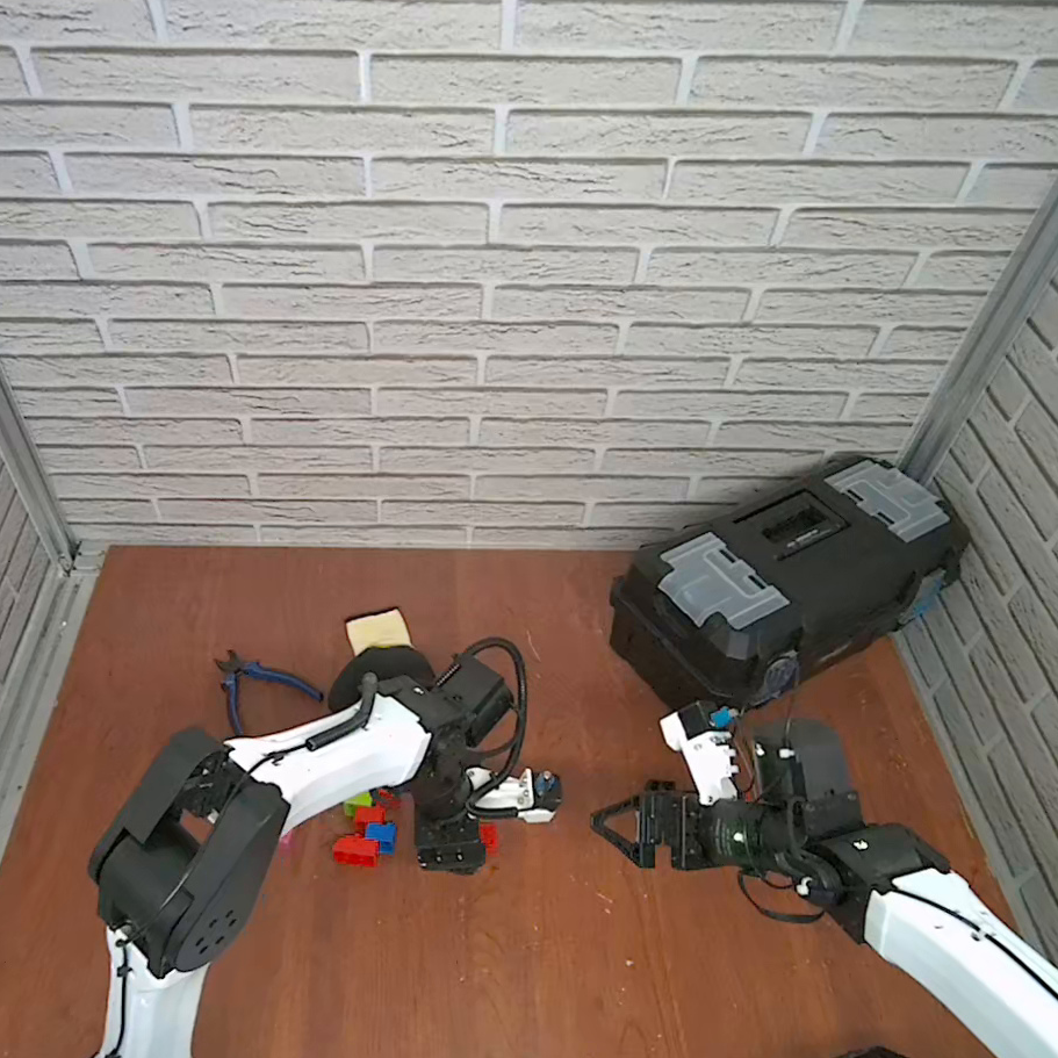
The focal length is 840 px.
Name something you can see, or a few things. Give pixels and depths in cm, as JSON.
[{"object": "black plastic toolbox", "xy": [720, 612], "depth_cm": 92.5}]
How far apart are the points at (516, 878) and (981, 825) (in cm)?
58.3
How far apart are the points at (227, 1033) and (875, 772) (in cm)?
78.9
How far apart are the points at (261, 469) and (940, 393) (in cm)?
88.9
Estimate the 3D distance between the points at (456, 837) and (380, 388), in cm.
57.8
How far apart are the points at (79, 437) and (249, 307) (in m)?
0.319
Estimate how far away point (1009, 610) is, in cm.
97.7
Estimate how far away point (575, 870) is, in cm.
92.7
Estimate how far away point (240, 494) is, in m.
1.195
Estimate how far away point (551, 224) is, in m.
0.906
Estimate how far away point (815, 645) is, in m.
0.951
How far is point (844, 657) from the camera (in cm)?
108.7
